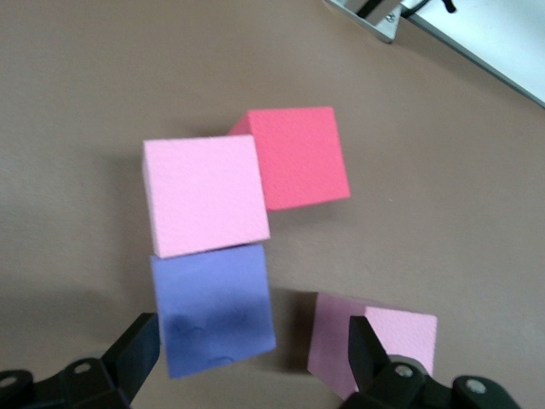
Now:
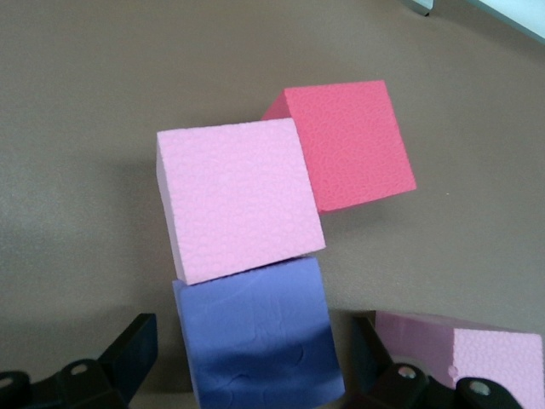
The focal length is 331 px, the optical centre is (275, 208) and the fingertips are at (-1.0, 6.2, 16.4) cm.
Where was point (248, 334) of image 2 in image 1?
[204, 298]
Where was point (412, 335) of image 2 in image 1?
[340, 312]
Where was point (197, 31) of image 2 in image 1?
[185, 47]
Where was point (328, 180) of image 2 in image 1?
[277, 185]
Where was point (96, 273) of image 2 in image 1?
[88, 245]
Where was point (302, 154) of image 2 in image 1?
[258, 164]
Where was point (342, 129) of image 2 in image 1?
[293, 145]
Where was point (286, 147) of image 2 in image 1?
[245, 158]
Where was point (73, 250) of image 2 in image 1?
[70, 226]
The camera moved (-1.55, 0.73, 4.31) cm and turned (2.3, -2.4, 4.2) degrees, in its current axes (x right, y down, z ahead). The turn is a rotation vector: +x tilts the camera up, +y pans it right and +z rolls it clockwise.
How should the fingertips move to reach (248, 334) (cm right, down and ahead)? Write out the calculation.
Same point in image 1: (204, 298)
Lens distortion: small
With the camera's turn undone = (204, 298) rotated by (-2.3, 2.4, -4.2) degrees = (225, 316)
Disparity in x = 225 - 248 = -23 px
Pixels from centre = 225 - 275 = -50 px
Depth = (focal length * move right - pixels from centre * move ahead) / disparity = (331 * (-1.55) - (-50) * 4.31) / (-23) = (-513.05 - (-215.5)) / (-23) = -297.55 / (-23) = 12.9 cm
Right of the camera = (x - centre x) * depth / focal length = (248 - 275) * 12.9 / 331 = -1.1 cm
Down from the camera = (y - centre y) * depth / focal length = (334 - 208) * 12.9 / 331 = 4.9 cm
From the fingertips = (right, down, depth) - fingertips = (-1.1, 4.9, 12.9) - (-1.0, 6.2, 16.4) = (-0.1, -1.3, -3.5) cm
Between the fingers? maybe
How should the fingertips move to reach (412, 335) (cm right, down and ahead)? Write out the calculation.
Same point in image 1: (340, 312)
Lens distortion: small
With the camera's turn undone = (340, 312) rotated by (-2.3, 2.4, -4.2) degrees = (364, 322)
Disparity in x = 364 - 412 = -48 px
Pixels from centre = 364 - 275 = 89 px
Depth = (focal length * move right - pixels from centre * move ahead) / disparity = (331 * (-1.55) - 89 * 4.31) / (-48) = (-513.05 - 383.59) / (-48) = -896.64 / (-48) = 18.7 cm
Right of the camera = (x - centre x) * depth / focal length = (412 - 275) * 18.7 / 331 = 7.7 cm
Down from the camera = (y - centre y) * depth / focal length = (335 - 208) * 18.7 / 331 = 7.2 cm
From the fingertips = (right, down, depth) - fingertips = (7.7, 7.2, 18.7) - (-1.0, 6.2, 16.4) = (8.7, 1.0, 2.3) cm
Between the fingers? no
